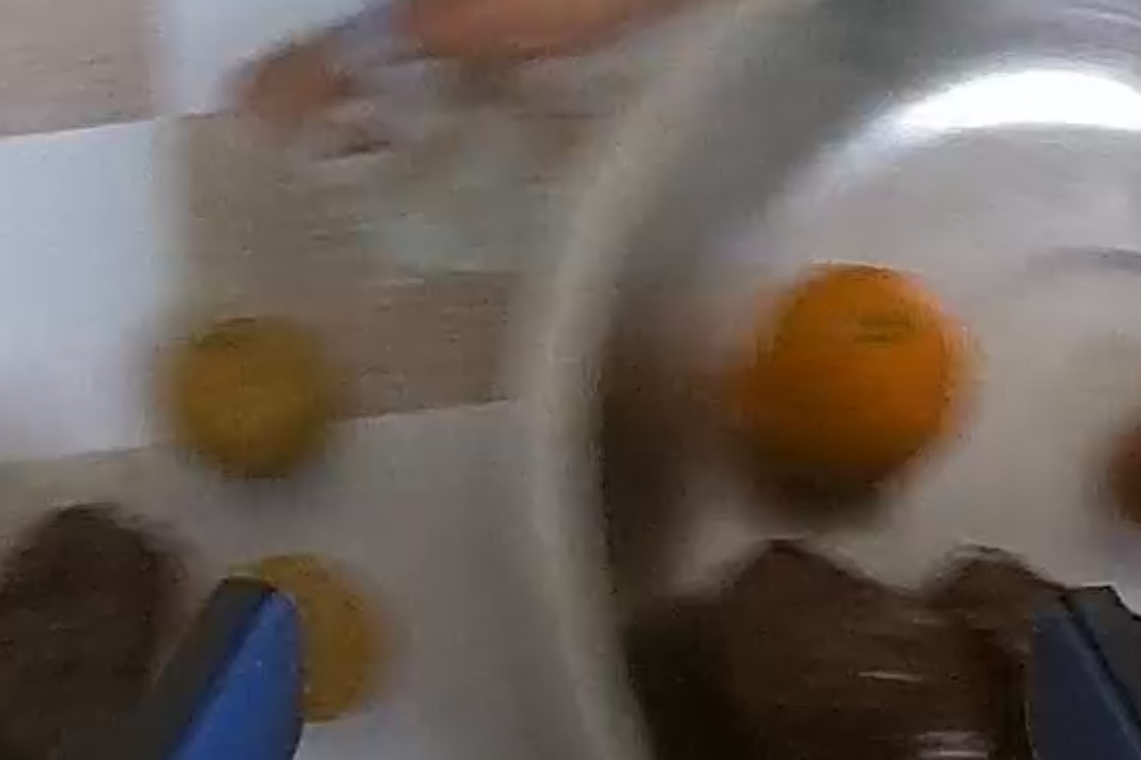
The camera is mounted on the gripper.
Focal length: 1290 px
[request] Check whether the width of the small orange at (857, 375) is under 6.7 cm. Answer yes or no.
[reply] Yes
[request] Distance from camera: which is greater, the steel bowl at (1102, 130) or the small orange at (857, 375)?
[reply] The steel bowl
